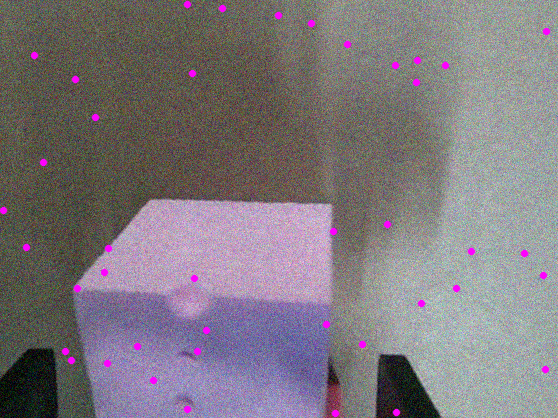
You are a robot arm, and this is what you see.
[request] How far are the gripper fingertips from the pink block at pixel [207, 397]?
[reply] ~4 cm.
